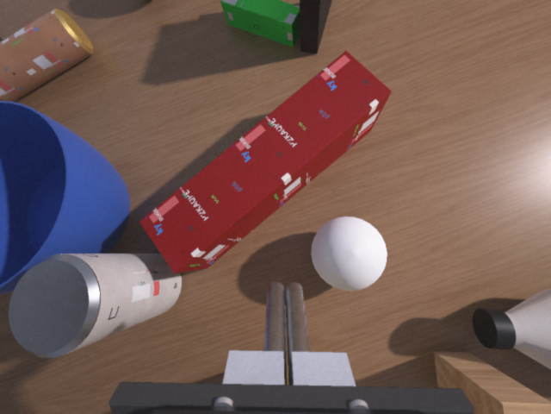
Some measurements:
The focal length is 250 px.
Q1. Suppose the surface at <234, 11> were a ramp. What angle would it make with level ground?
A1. 90 degrees

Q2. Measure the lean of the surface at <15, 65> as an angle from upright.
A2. 37 degrees

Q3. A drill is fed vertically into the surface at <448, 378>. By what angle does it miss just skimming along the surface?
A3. 0 degrees

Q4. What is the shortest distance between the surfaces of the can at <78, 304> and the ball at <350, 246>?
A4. 143 millimeters

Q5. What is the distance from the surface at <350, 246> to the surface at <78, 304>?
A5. 194 millimeters

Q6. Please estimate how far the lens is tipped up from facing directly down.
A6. 12 degrees

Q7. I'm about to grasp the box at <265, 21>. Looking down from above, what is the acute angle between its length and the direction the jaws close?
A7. 26 degrees

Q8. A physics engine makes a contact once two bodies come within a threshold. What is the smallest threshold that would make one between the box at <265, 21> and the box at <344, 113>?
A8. 89 millimeters

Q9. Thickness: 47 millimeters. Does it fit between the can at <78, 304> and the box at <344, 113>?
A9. no

